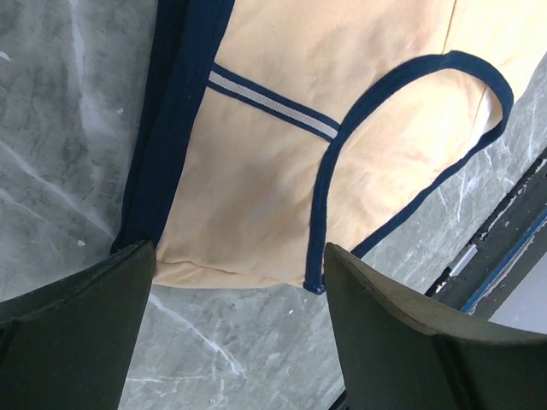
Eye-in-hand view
Prompt: How far forward must the end effector still travel before its fingertips draw even with the fabric near <336, 98> (mm)? Roughly is fine. Format: JSON
Response: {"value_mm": 57}

Prompt: Determine whether the fabric near <336, 98> is positioned to the right of the gripper in the frame. Format: JSON
Response: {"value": true}

